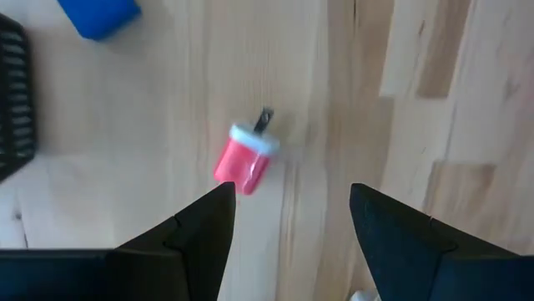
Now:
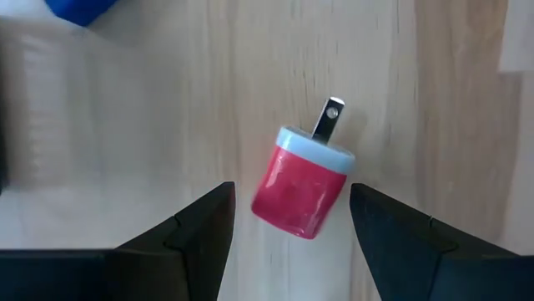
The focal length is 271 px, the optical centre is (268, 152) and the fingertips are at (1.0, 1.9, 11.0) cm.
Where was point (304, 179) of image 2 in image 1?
[246, 159]
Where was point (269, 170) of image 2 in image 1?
[223, 153]
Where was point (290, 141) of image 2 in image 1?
[237, 135]
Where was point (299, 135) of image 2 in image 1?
[243, 130]
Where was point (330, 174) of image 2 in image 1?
[261, 156]
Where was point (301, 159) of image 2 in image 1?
[244, 146]
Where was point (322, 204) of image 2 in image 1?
[256, 174]
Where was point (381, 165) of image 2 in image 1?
[303, 147]
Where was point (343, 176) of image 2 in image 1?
[268, 157]
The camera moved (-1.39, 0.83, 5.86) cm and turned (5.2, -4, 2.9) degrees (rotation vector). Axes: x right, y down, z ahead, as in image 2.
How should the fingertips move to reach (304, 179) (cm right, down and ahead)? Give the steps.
Match in image 1: (246, 159)
Lens distortion: small
Corrected for the turn = (246, 159) rotated by (-5.2, 4, -2.9) degrees = (266, 184)
Shift in x = 266 - 304 = -38 px
Pixels from centre = 266 - 268 = -2 px
Depth = (focal length * move right - pixels from centre * move ahead) / shift = (271 * (-1.39) - (-2) * 5.86) / (-38) = (-376.69 - (-11.72)) / (-38) = -364.97 / (-38) = 9.6 cm
Right of the camera = (x - centre x) * depth / focal length = (304 - 268) * 9.6 / 271 = 1.3 cm
Down from the camera = (y - centre y) * depth / focal length = (179 - 152) * 9.6 / 271 = 1.0 cm
From the fingertips = (right, down, depth) - fingertips = (1.3, 1.0, 9.6) - (1.0, 1.9, 11.0) = (0.3, -0.9, -1.4) cm
Would closing now pinch that exact spot? maybe
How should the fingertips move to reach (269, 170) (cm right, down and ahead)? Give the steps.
Match in image 1: (223, 153)
Lens distortion: small
Corrected for the turn = (223, 153) rotated by (-5.2, 4, -2.9) degrees = (243, 179)
Shift in x = 243 - 269 = -26 px
Pixels from centre = 243 - 268 = -25 px
Depth = (focal length * move right - pixels from centre * move ahead) / shift = (271 * (-1.39) - (-25) * 5.86) / (-26) = (-376.69 - (-146.5)) / (-26) = -230.19 / (-26) = 8.9 cm
Right of the camera = (x - centre x) * depth / focal length = (269 - 268) * 8.9 / 271 = 0.0 cm
Down from the camera = (y - centre y) * depth / focal length = (170 - 152) * 8.9 / 271 = 0.6 cm
From the fingertips = (right, down, depth) - fingertips = (0.0, 0.6, 8.9) - (1.0, 1.9, 11.0) = (-1.0, -1.3, -2.1) cm
Would closing now pinch that exact spot? no
